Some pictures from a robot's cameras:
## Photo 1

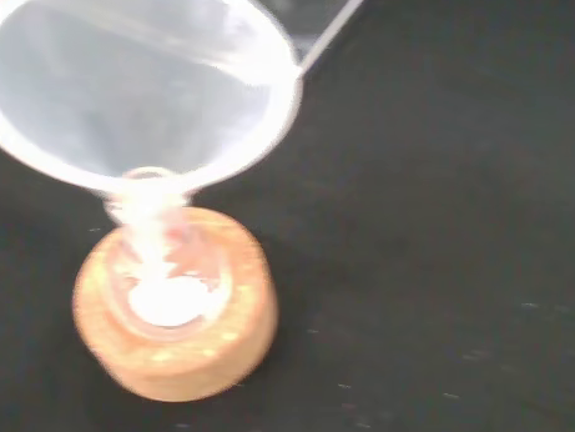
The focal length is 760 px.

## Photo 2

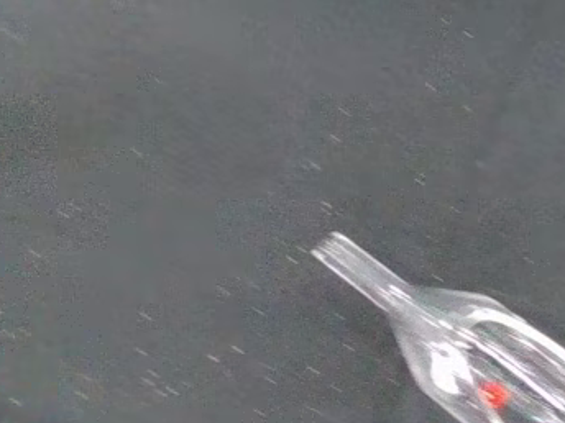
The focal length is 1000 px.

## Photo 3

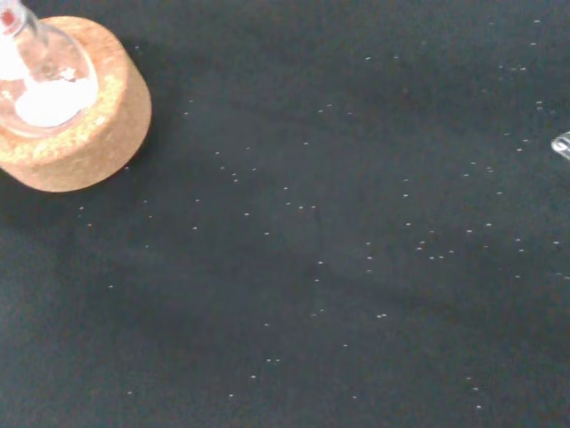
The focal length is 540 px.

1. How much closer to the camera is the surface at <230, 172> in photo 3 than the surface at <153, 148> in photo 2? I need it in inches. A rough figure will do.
6 inches
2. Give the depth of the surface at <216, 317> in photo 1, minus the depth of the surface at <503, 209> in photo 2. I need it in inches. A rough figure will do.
-2 inches
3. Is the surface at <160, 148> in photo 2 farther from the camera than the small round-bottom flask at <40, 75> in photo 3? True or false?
True
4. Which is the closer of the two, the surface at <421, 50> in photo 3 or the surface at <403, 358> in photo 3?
The surface at <403, 358> in photo 3
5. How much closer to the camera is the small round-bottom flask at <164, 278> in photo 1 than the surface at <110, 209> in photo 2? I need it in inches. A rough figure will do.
3 inches
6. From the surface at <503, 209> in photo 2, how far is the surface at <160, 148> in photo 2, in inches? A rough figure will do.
5 inches
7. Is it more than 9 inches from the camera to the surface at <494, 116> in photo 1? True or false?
True
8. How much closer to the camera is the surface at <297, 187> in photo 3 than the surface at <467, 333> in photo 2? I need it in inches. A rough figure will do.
3 inches
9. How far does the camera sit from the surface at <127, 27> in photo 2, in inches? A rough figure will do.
17 inches
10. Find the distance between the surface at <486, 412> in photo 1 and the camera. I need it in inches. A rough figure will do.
12 inches
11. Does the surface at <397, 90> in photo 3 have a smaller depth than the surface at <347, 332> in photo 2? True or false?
True
